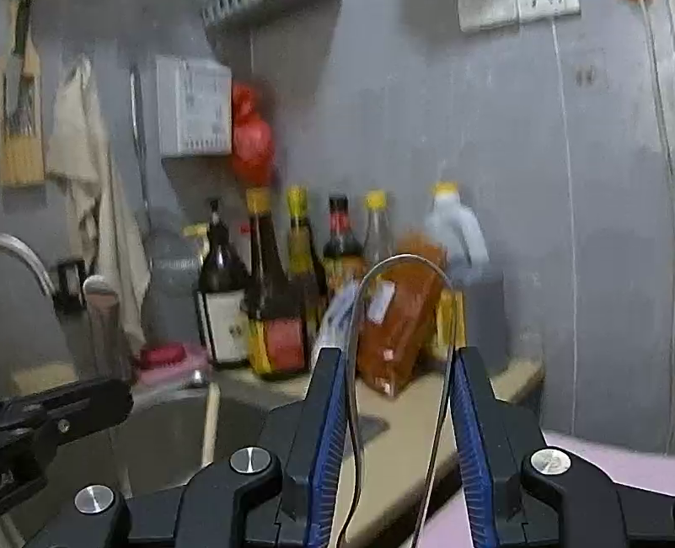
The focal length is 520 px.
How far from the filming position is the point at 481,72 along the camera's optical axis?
640 mm

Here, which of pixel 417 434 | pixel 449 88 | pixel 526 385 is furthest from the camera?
pixel 449 88

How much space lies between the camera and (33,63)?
620 mm

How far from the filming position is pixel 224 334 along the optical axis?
0.763m

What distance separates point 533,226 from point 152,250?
58.2 cm

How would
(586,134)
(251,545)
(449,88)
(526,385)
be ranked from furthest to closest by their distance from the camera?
(449,88), (526,385), (586,134), (251,545)

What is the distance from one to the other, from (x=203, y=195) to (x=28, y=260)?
43.5 cm

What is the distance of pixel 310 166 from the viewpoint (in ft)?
2.886

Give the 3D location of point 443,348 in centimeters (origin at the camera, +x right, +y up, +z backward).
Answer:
(13.5, -9.7, -65.2)

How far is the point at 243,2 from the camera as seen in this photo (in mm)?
768

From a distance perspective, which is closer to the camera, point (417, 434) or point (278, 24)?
point (417, 434)

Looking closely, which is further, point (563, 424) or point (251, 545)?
point (563, 424)

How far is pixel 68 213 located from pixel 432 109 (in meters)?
0.552

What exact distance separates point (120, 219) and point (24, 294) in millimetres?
184

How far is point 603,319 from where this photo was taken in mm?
599

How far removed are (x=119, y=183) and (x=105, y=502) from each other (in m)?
0.717

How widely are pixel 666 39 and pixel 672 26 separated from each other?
0.061 ft

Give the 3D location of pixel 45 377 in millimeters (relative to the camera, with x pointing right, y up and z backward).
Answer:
(-406, -149, -629)

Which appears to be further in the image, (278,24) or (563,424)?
(278,24)

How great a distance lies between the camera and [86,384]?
185 millimetres

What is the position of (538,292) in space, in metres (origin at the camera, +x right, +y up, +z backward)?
(0.266, -0.028, -0.652)

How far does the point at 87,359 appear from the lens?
0.730m

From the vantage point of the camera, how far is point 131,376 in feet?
2.398
